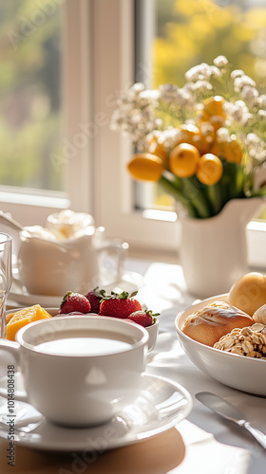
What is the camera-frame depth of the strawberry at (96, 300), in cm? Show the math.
Edges: (97, 286), (96, 313)
Real size across the view: about 2.7 cm
Size in pixels = sqrt((97 - 96)^2 + (313 - 286)^2) = 27 px
Focal length: about 1030 px
Distance from the camera = focal length * real size / size in pixels = 1030 * 2.7 / 27 = 103.0 cm
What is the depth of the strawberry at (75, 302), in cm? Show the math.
Edges: (59, 306), (91, 306)
Real size across the view: about 3.0 cm
Size in pixels = 91 - 59 = 32 px
Distance from the camera = focal length * real size / size in pixels = 1030 * 3.0 / 32 = 96.6 cm
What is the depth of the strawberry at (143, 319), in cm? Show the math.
Edges: (132, 312), (154, 323)
Real size across the view: about 2.4 cm
Size in pixels = sqrt((154 - 132)^2 + (323 - 312)^2) = 25 px
Distance from the camera = focal length * real size / size in pixels = 1030 * 2.4 / 25 = 98.9 cm
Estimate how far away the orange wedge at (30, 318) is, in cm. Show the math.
Edges: (5, 338), (46, 311)
Real size across the view: about 4.8 cm
Size in pixels = sqrt((46 - 5)^2 + (338 - 311)^2) = 49 px
Distance from the camera = focal length * real size / size in pixels = 1030 * 4.8 / 49 = 100.9 cm
